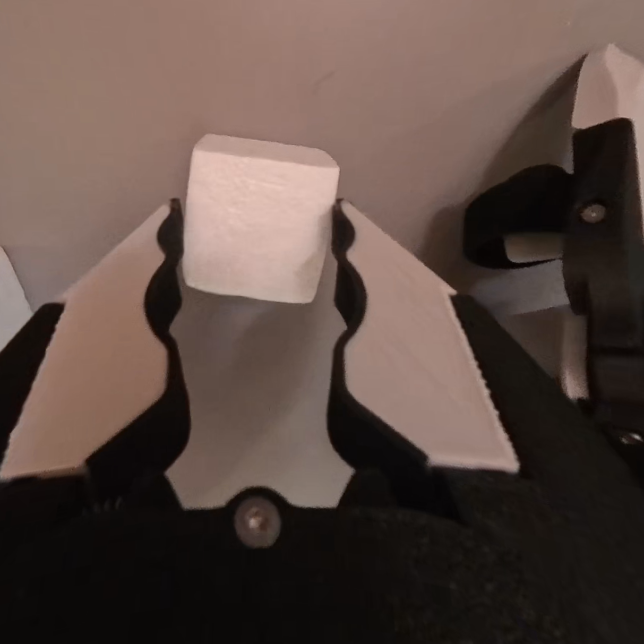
> What distance is the point at [155, 289] from the camera at in cm?
9.2 centimetres
> The point at [383, 360]: more than 15 centimetres from the lens or not?
No
> Determine the additional camera distance of the point at [282, 351] over the point at [1, 65]. Answer in cm.
8.4 centimetres
> For the point at [624, 350] and the point at [396, 484], whose distance to the camera is larger?
The point at [624, 350]
> What depth does the camera see the point at [152, 570] at in cm?
5.1 centimetres
> How far do you reckon the point at [396, 484] is from the point at [155, 289] in cm?
6.1 centimetres
> Can you estimate how far the point at [624, 350] is from the point at [1, 65] in cm?
22.6 centimetres
